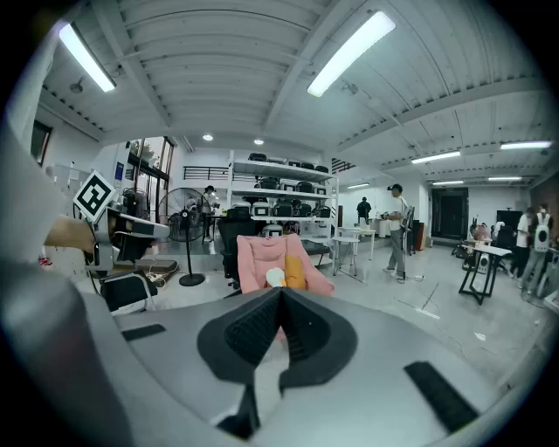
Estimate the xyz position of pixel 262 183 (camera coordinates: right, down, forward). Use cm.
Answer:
(-35.1, -68.8, 218.8)

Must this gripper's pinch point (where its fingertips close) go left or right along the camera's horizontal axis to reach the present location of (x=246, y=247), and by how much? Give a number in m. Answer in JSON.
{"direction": "left", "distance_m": 0.322}

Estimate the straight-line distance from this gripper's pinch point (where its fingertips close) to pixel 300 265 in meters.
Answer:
1.07

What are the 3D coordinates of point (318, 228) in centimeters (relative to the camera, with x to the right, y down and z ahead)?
(69.9, 8.8, 254.9)

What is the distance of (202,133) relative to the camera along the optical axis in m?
2.08

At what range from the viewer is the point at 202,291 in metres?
1.62

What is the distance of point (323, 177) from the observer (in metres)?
2.54

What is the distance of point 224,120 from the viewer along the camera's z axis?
6.822 ft

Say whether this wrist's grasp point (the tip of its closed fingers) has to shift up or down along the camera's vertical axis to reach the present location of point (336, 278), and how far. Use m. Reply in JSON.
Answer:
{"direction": "down", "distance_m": 0.916}

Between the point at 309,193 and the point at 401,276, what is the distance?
237.8 cm

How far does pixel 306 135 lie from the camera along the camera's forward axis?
106.57 inches

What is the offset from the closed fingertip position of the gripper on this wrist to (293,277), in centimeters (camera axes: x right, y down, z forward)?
(8.4, 35.5, 85.7)

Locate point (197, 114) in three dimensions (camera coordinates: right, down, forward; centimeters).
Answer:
(-160.8, -206.5, 180.3)

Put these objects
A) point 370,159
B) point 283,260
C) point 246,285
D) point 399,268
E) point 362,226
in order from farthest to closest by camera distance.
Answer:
point 370,159
point 362,226
point 399,268
point 283,260
point 246,285

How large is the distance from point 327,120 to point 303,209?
187.3 cm

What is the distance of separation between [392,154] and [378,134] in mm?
1520

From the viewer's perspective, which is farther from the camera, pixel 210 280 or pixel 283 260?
pixel 210 280

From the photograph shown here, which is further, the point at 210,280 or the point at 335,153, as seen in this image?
the point at 335,153

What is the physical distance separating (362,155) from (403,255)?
3.03m

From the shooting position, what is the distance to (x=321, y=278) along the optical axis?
37.68 inches

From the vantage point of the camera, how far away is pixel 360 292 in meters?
1.64

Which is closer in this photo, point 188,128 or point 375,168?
point 188,128

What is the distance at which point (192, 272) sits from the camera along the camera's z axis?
2204mm

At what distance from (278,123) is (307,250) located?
2.54m

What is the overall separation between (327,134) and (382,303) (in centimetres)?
338.5

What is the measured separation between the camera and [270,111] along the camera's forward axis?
178.0 centimetres

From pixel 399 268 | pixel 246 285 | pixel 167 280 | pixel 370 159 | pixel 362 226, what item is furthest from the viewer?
pixel 370 159
